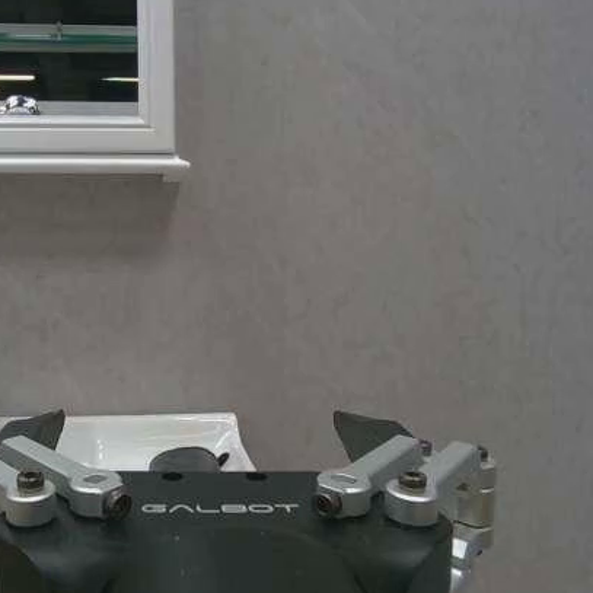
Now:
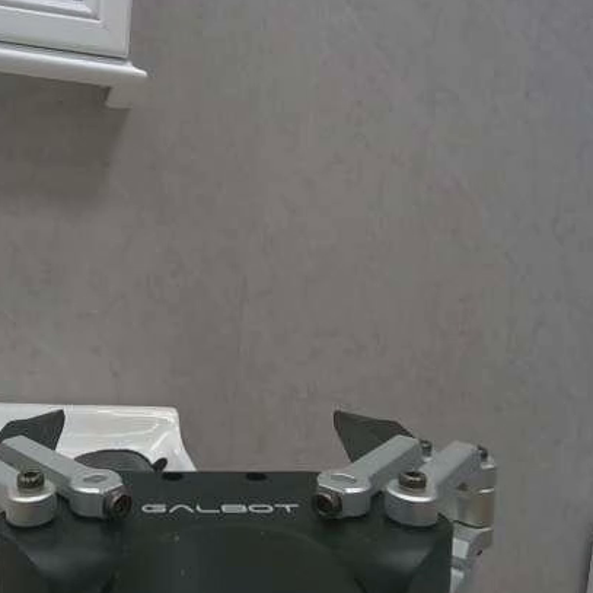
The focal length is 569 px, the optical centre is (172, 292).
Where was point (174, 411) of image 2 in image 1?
[232, 415]
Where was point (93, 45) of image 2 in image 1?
[149, 148]
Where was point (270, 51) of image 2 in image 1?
[289, 122]
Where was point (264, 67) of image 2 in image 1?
[286, 135]
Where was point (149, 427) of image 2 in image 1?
[213, 428]
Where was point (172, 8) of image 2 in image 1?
[208, 99]
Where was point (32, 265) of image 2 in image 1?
[115, 309]
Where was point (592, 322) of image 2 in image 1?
out of view
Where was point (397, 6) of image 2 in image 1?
[395, 69]
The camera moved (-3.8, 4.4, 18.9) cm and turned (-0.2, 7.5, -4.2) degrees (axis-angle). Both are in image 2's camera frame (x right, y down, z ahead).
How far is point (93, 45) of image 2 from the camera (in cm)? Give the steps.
In image 1: (149, 148)
Lens distortion: small
With the camera's turn undone = (149, 148) rotated by (0.2, -7.5, 4.2) degrees = (84, 140)
Disparity in y = 140 - 45 = 95 px
Pixels from centre = 140 - 292 = -152 px
Depth = (focal length * move down - pixels from centre * move ahead) / disparity = (569 * 4.4 - (-152) * 18.9) / 95 = (2503.6 - (-2872.8)) / 95 = 5376.4 / 95 = 56.6 cm
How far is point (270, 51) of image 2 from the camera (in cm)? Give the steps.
In image 1: (289, 122)
Lens distortion: small
With the camera's turn undone = (289, 122) rotated by (0.2, -7.5, 4.2) degrees = (225, 129)
Disparity in y = 129 - 51 = 78 px
Pixels from centre = 129 - 292 = -163 px
Depth = (focal length * move down - pixels from centre * move ahead) / disparity = (569 * 4.4 - (-163) * 18.9) / 78 = (2503.6 - (-3080.7)) / 78 = 5584.3 / 78 = 71.6 cm
